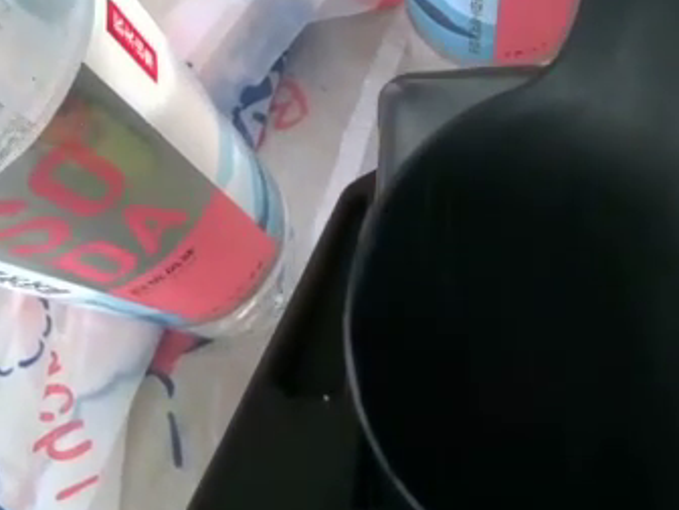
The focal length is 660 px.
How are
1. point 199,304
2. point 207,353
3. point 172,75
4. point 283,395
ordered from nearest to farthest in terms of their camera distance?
1. point 283,395
2. point 172,75
3. point 199,304
4. point 207,353

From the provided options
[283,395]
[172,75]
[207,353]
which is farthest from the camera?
[207,353]

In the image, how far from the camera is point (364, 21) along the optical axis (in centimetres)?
24.7

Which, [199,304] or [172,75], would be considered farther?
[199,304]

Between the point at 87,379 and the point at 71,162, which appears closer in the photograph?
the point at 71,162

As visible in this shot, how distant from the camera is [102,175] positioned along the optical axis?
0.104 meters

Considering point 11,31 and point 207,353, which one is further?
point 207,353

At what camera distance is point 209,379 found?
0.236 meters

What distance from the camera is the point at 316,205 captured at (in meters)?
0.243

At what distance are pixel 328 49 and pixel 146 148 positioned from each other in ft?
0.495

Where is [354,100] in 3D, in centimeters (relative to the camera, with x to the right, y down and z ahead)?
(0.6, -5.7, 24.5)

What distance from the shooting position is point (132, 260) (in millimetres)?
128

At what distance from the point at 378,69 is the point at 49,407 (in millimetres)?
155

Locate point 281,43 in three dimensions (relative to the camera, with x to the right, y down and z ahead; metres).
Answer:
(-0.020, -0.075, 0.236)

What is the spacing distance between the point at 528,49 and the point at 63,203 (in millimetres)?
133

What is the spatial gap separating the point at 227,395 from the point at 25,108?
6.36 inches

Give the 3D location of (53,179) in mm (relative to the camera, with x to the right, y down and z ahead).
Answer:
(-39, -11, 97)

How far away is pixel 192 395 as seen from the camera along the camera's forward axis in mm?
235

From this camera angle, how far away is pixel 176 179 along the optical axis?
122 millimetres

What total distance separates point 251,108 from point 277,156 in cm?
2.0

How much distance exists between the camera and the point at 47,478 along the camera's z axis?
20.7 cm

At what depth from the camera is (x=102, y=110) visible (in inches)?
3.83

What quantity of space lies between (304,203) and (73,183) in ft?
0.478
